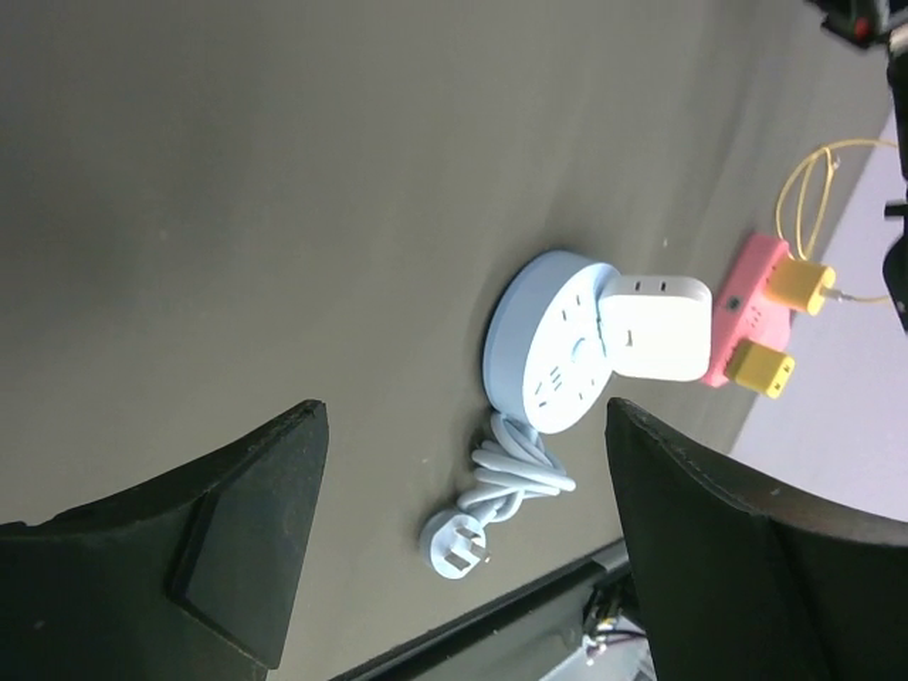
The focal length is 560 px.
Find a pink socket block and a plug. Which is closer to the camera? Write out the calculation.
Pink socket block: at (745, 315), depth ≈ 51.3 cm
Plug: at (451, 539), depth ≈ 31.5 cm
Compare the depths: 31.5 < 51.3
Closer to the camera: plug
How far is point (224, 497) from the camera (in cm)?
8.7
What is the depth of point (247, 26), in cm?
15.7
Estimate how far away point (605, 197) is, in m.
0.32
